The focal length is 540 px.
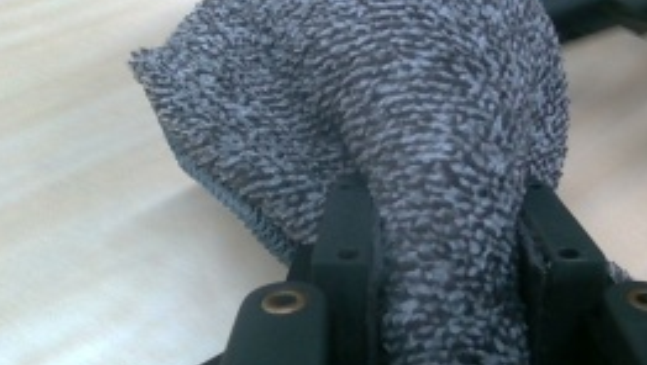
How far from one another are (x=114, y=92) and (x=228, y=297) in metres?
0.09

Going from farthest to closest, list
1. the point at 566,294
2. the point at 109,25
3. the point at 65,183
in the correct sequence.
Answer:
the point at 109,25, the point at 65,183, the point at 566,294

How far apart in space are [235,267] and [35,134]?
0.08m

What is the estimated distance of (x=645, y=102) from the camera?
21.5 centimetres

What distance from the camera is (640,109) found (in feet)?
0.70

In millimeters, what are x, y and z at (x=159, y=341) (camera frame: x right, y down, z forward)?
(-49, 49, 170)

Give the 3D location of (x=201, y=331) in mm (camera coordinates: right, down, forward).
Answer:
(-37, 47, 172)

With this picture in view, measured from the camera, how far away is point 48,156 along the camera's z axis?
0.626 feet

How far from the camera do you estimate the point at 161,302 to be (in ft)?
0.57

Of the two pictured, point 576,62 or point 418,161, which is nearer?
point 418,161

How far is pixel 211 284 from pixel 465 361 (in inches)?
4.76

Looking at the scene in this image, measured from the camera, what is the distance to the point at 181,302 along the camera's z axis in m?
0.17

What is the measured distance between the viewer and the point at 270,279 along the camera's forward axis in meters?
0.18

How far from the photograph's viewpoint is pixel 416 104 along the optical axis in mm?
81

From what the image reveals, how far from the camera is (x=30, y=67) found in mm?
202

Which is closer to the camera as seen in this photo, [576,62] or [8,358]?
[8,358]

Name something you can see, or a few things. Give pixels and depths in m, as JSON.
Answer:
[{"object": "cloth", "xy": [406, 119], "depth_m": 0.081}]

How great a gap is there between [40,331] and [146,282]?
0.105ft
